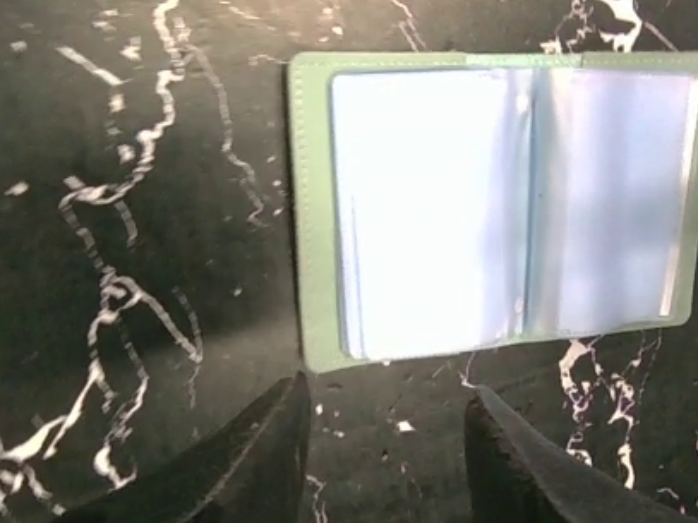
I'd like to know the distance between the surface at column 247, row 163 and the surface at column 376, row 33. [m] Return JSON.
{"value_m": 0.058}
I'd like to know the distance between the surface at column 594, row 23 and the surface at column 129, row 2. [m] Return JSON.
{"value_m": 0.151}
I'd like to know the distance between the surface at column 23, row 455 and the surface at column 386, row 294. [m] Return JSON.
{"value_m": 0.130}
Estimate depth: the surface at column 129, row 2. [m] Return JSON.
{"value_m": 0.200}
please estimate depth for the surface at column 376, row 33
[m] Return JSON.
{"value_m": 0.217}
